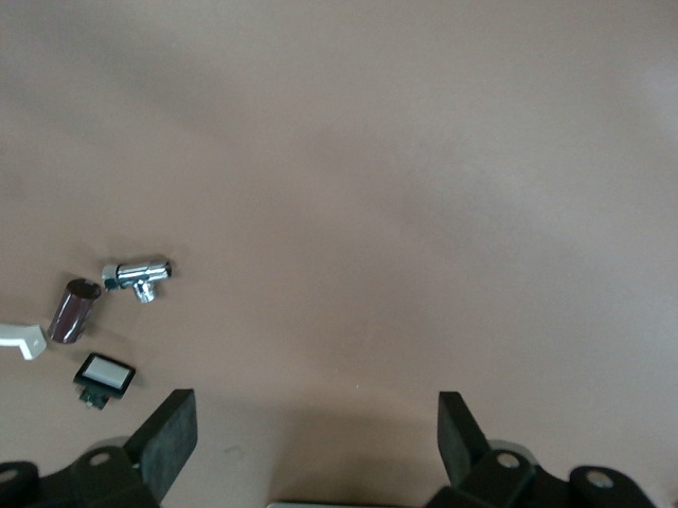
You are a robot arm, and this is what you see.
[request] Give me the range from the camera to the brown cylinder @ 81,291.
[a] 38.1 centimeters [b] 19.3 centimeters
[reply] a
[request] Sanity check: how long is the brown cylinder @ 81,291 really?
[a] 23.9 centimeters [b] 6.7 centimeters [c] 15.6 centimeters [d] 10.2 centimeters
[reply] b
